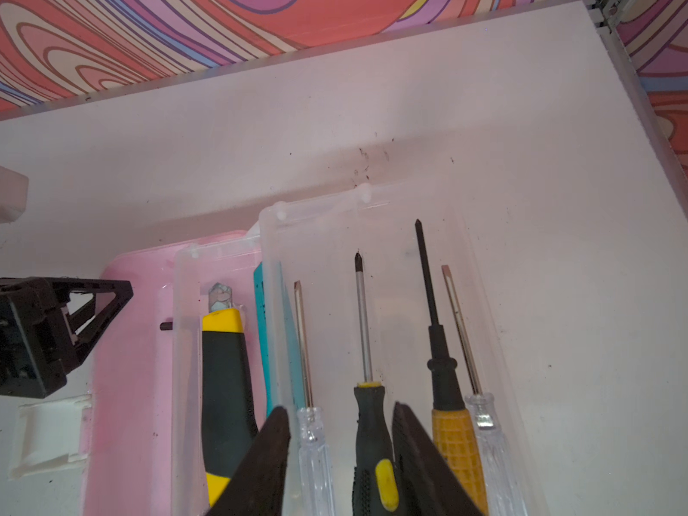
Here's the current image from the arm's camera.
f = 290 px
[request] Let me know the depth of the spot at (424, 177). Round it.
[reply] 33 centimetres
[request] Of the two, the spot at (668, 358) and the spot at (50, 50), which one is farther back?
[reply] The spot at (50, 50)
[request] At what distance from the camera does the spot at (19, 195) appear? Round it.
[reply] 19 centimetres
